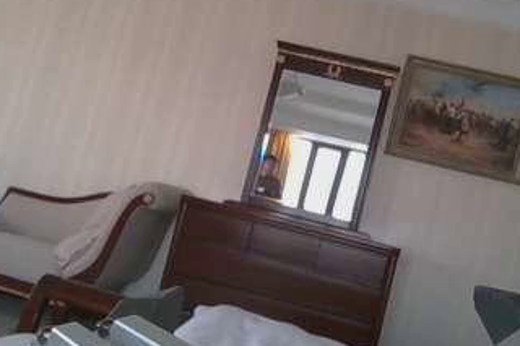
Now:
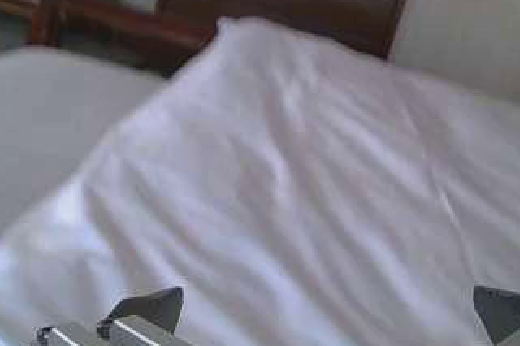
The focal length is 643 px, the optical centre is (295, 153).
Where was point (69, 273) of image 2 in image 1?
out of view
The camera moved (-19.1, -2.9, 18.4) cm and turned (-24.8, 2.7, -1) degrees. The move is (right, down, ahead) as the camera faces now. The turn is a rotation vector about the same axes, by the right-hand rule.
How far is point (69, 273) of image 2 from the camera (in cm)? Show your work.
Match in image 1: out of view, so can't triangulate
Depth by eye ≈ 42.3 cm
